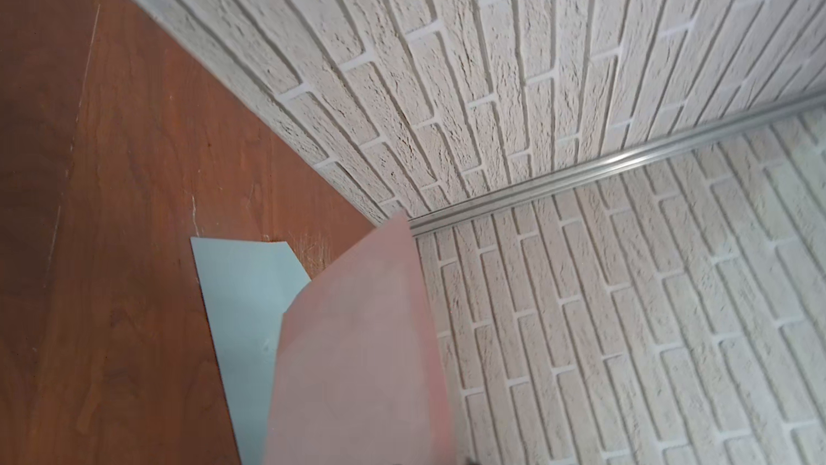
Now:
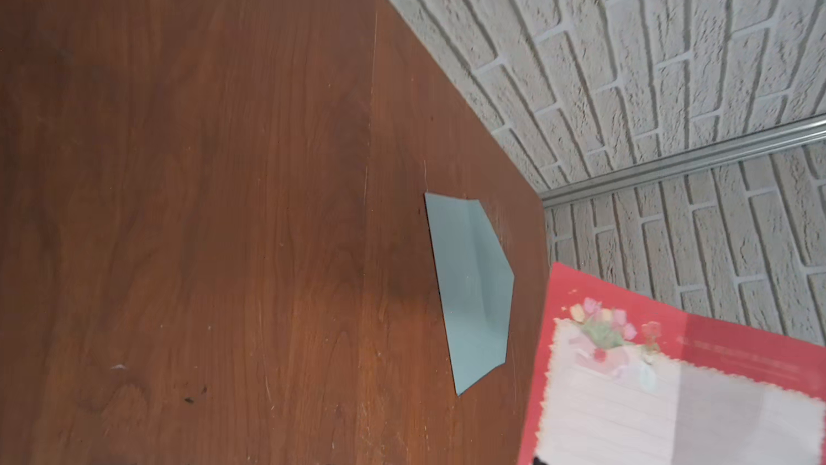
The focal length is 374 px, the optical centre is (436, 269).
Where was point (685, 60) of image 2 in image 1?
[492, 101]
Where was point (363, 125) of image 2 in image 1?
[54, 148]
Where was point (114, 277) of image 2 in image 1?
out of view
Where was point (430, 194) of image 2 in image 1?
[200, 239]
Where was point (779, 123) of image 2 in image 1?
[577, 162]
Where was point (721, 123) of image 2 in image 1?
[533, 160]
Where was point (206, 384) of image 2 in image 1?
out of view
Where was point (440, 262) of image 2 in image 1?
[219, 325]
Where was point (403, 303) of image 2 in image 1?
[138, 394]
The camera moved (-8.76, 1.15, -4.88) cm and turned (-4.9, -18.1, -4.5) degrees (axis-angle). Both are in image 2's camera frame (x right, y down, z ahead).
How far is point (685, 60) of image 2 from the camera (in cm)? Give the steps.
Same point in image 1: (492, 101)
Lens distortion: small, but non-square pixels can throw off triangulation
Depth: about 55.3 cm
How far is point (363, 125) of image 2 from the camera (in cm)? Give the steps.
Same point in image 1: (54, 148)
Lens distortion: small, but non-square pixels can throw off triangulation
Depth: about 35.1 cm
